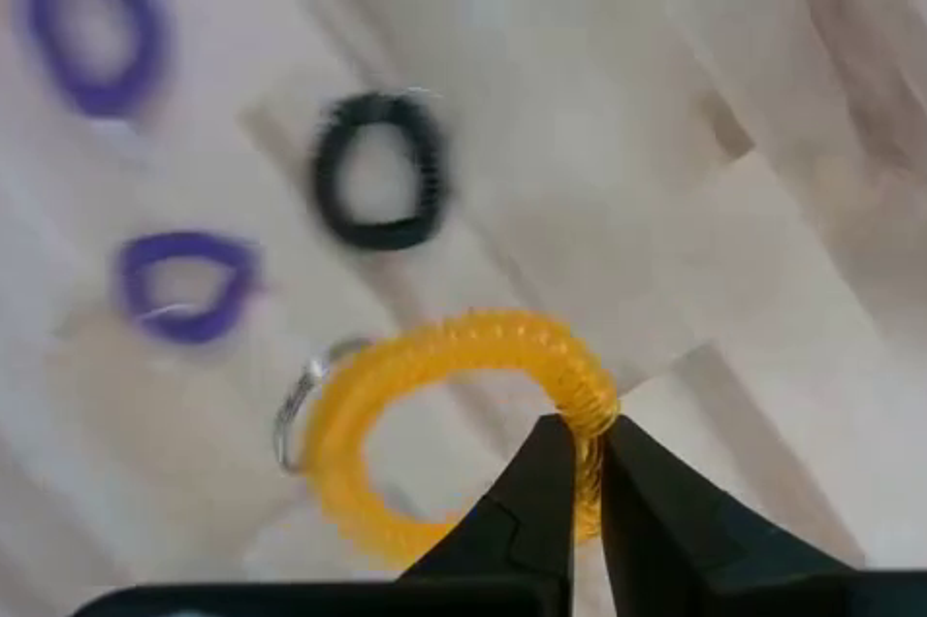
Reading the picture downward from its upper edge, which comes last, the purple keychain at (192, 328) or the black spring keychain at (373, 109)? The purple keychain
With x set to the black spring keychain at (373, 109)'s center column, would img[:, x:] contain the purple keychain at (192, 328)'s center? No
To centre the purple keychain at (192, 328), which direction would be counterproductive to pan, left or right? Right
